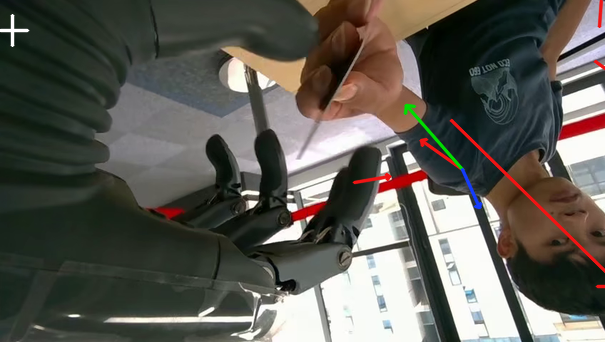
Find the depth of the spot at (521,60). Approx. 565 mm
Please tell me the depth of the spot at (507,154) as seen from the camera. Approx. 560 mm
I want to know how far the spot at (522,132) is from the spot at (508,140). Approx. 32 mm
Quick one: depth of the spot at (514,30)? Approx. 577 mm
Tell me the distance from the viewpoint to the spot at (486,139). Approx. 550 mm
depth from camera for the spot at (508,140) Approx. 555 mm
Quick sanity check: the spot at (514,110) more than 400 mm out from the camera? Yes
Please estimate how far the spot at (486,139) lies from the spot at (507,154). Approx. 54 mm
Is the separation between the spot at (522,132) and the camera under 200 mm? No
